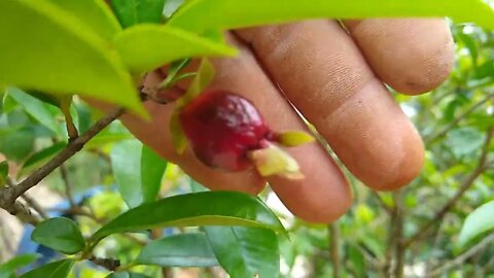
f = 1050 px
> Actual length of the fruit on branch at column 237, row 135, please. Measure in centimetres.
3.2cm
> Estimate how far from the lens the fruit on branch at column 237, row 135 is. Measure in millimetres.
259mm
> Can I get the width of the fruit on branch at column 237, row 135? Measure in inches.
0.7in
